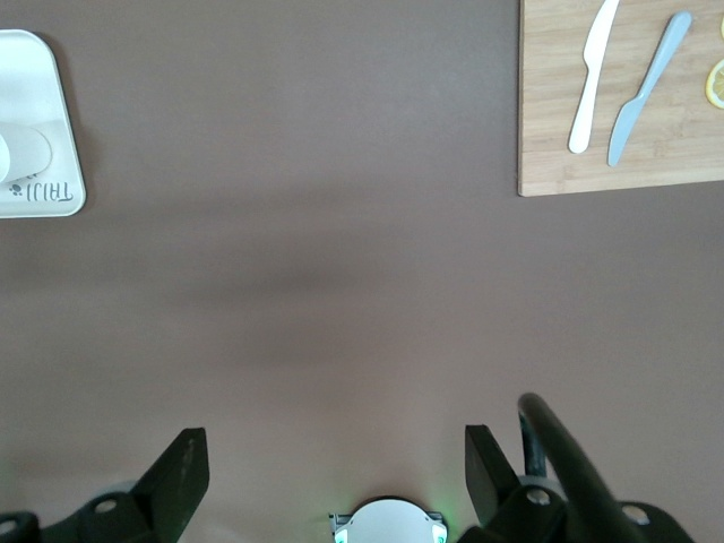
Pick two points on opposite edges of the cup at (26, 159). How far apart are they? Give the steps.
Actual span ≈ 6.0 cm
Edge pixels: (26, 127), (26, 177)
Span in the image = 177 − 127 = 50 px
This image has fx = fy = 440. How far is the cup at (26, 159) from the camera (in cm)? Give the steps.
Depth = focal length × actual span ÷ span in the image = 440 × 6.0 ÷ 50 = 52.8 cm
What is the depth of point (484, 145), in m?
0.548
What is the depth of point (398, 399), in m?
0.660
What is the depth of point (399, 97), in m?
0.533
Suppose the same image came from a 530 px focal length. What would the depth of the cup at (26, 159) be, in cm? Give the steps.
Depth = focal length × actual span ÷ span in the image = 530 × 6.0 ÷ 50 = 63.6 cm
